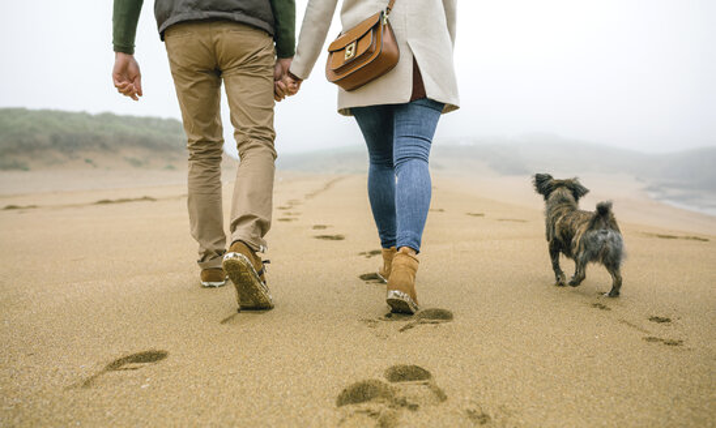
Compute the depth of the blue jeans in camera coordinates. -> 1.91 m
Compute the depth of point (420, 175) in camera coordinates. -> 1.88 m
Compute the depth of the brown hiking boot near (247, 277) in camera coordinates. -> 1.72 m
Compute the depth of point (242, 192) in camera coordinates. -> 1.85 m
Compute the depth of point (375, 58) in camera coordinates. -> 1.82 m
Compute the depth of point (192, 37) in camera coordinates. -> 1.86 m
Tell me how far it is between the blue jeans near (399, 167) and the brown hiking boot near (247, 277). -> 0.67 m
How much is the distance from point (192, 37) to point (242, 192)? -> 0.58 m
